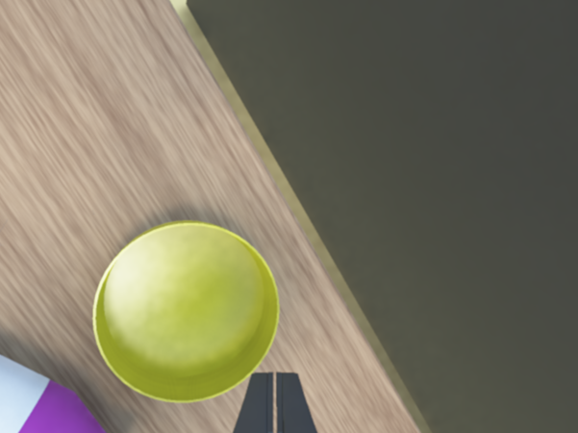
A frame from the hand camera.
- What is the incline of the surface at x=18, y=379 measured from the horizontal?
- 75 degrees
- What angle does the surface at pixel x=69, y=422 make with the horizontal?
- 60 degrees
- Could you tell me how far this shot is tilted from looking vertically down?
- 17 degrees
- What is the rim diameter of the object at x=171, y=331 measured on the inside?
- 90 mm
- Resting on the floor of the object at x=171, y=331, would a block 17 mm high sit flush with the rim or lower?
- yes
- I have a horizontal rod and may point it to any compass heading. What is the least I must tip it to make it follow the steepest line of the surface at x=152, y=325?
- 0 degrees
